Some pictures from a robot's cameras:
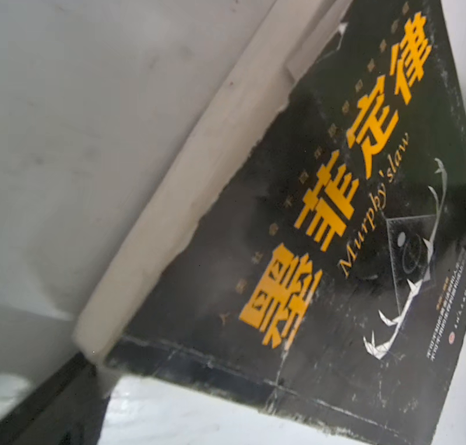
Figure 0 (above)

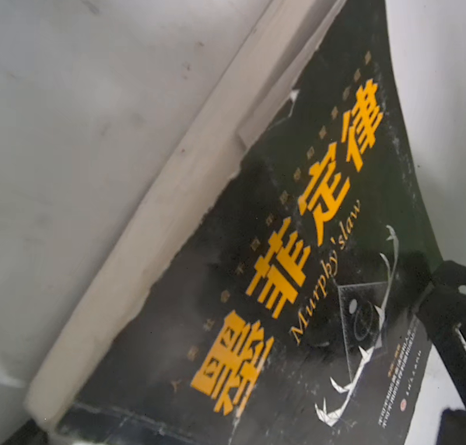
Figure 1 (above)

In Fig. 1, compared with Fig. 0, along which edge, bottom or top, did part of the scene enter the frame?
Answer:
Top.
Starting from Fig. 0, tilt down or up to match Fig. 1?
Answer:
Up.
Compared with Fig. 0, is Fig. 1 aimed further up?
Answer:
Yes.
